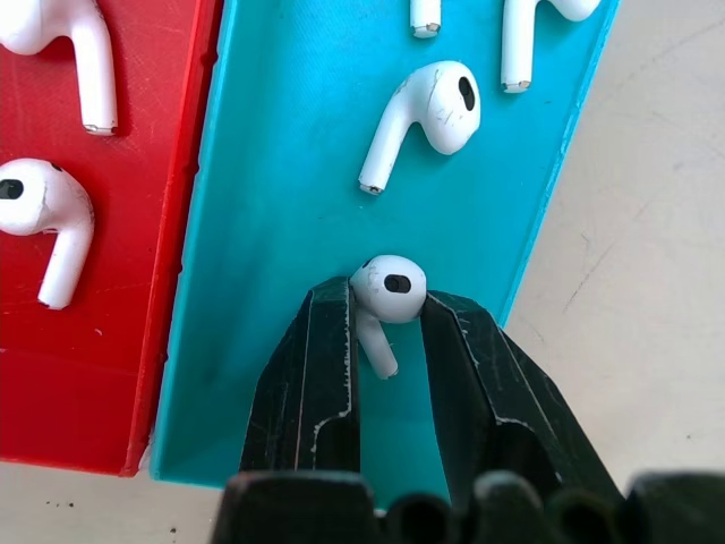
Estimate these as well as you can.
Query: Check the photo: how much farther is the point at column 608, row 254 than the point at column 339, row 398, in inches?
Result: 2.6 inches
Query: Is the point at column 67, row 459 farther from the camera than the point at column 472, row 288, or is it the other way around?
Result: the point at column 472, row 288
Query: From where this photo was taken, how far away is the point at column 50, row 453, in inches?
Result: 3.6 inches
Query: Tell me how far it is between the point at column 279, row 306 and the point at column 608, row 254. Report lengths in inches.
Result: 3.7 inches
